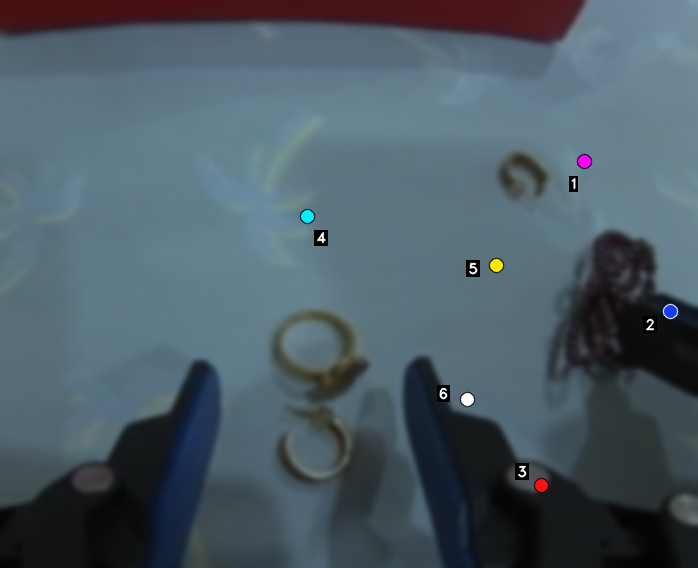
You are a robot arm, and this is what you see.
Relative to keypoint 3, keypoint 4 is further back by 3.2 inches.
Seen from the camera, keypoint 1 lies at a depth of 7.8 inches.
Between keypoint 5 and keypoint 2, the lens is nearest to keypoint 2.
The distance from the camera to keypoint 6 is 5.8 inches.
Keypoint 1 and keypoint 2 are 3.3 inches apart.
